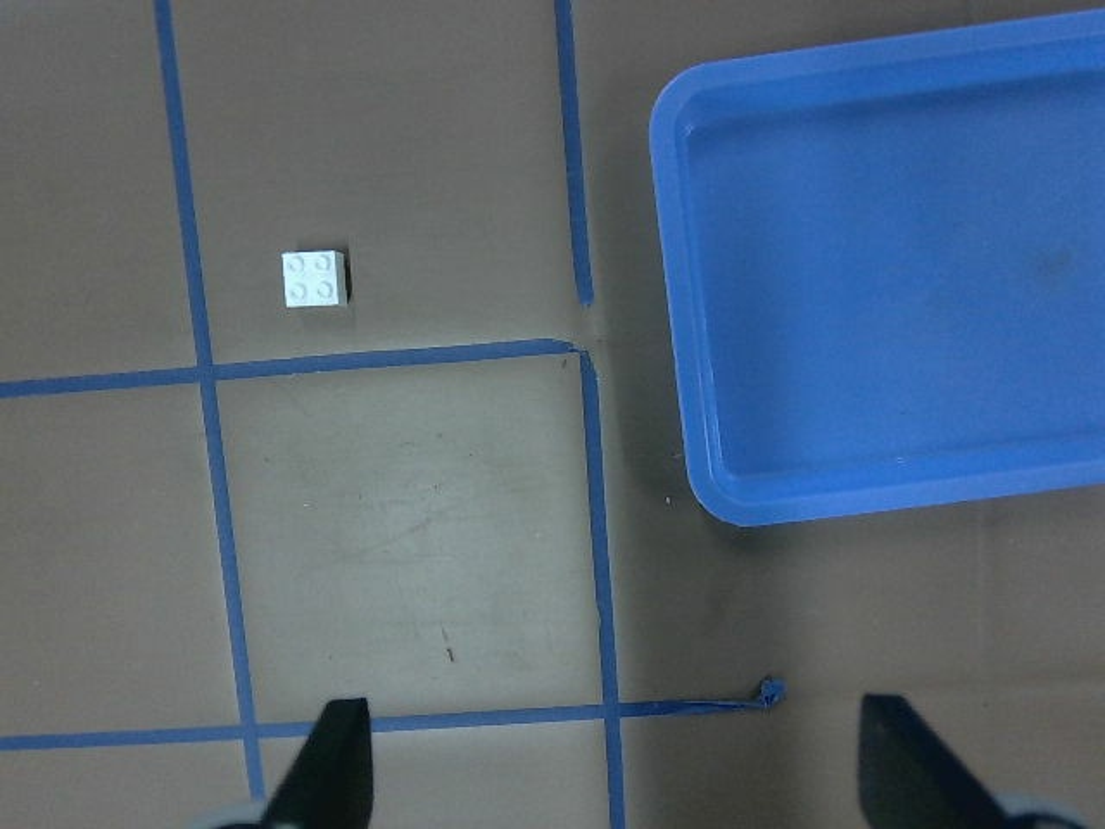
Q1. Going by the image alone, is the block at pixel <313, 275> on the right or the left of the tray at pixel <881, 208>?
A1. left

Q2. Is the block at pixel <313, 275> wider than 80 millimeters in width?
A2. nope

